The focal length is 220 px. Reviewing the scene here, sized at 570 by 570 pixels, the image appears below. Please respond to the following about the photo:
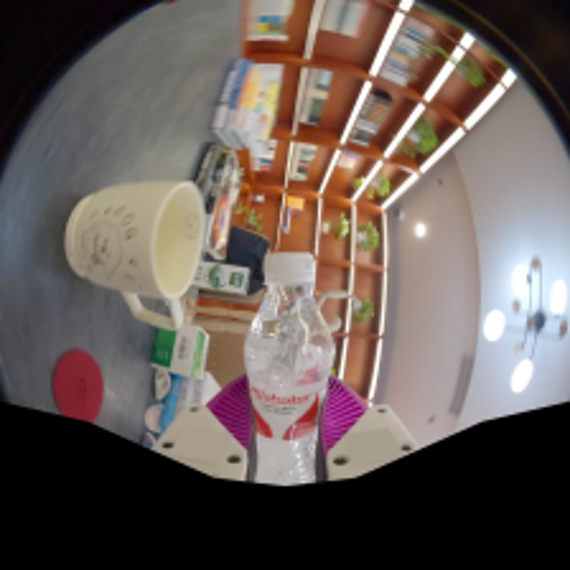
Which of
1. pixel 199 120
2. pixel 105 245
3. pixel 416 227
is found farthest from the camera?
pixel 416 227

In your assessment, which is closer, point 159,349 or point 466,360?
point 159,349

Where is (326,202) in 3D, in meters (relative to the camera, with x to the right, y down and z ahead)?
(0.507, -1.009, 2.584)

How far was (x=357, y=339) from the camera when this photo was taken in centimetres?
246.4

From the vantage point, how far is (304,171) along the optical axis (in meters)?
2.239

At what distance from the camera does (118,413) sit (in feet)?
0.594

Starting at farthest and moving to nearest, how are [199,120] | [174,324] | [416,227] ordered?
[416,227] > [199,120] > [174,324]

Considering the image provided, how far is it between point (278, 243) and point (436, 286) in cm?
177.5

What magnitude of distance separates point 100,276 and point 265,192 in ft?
8.781

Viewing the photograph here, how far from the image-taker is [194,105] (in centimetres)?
26.3

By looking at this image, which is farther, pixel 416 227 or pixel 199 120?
pixel 416 227

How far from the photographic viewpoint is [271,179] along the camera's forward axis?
8.287 feet

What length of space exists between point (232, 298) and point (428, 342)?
1800 millimetres

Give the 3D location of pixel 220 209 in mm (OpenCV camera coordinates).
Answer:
(-138, -157, 437)

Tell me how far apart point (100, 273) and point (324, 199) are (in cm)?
270.9

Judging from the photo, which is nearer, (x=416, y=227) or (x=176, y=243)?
(x=176, y=243)

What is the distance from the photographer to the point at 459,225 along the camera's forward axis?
1.459 m

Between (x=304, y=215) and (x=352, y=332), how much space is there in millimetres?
1502

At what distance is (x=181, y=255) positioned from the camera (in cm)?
18.2

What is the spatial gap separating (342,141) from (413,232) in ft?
4.208

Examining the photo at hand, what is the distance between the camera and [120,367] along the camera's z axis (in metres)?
0.207

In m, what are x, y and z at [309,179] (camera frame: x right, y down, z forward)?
(0.282, -1.264, 2.470)

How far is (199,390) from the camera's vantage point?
36.6 centimetres
